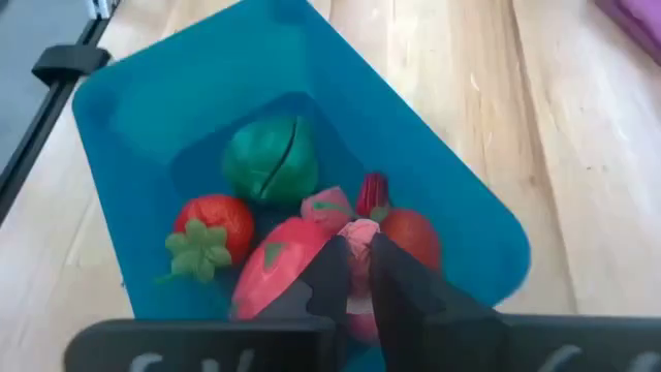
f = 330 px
Which one's further back, the green toy @ x=270, y=160 or the teal tupperware @ x=260, y=62? Reply in plain English.
Answer: The teal tupperware.
What is the depth value of the red strawberry @ x=208, y=244? Reply in plain English.
Answer: Maybe 15.2 centimeters.
How wide do my fingers need to spread to hold the red strawberry @ x=208, y=244? Reply in plain English.
Answer: Close to 3.6 centimeters.
Jaw opening for the green toy @ x=270, y=160? Reply in plain English.
Answer: Somewhere near 4.8 centimeters.
How far do you reckon the teal tupperware @ x=260, y=62 is from the red strawberry @ x=208, y=244? Reply in plain English.
Answer: Roughly 11.6 centimeters in a straight line.
